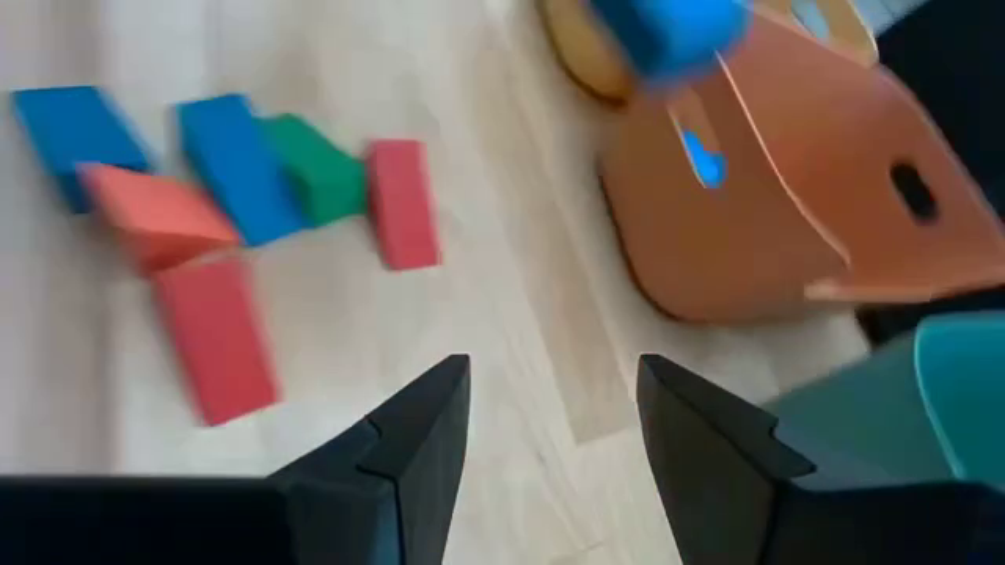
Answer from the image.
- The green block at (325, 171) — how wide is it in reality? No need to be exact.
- 3cm
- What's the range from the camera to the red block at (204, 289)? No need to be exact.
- 19cm
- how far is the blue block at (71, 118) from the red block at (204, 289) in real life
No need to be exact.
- 9cm
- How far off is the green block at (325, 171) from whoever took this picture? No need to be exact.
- 23cm
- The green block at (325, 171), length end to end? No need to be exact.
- 6cm
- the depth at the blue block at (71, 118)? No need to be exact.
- 20cm
